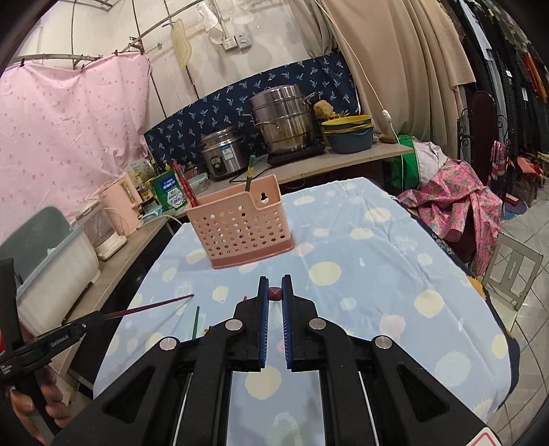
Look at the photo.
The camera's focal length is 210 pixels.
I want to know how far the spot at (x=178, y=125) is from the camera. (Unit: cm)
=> 119.1 cm
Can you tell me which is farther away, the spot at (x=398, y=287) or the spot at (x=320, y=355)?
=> The spot at (x=398, y=287)
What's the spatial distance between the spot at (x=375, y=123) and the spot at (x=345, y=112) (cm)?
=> 19.5 cm
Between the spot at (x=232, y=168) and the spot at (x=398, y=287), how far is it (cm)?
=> 98.8 cm
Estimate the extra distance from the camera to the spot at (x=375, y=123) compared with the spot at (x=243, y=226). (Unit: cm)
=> 64.2 cm
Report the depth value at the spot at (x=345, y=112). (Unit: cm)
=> 104.0 cm
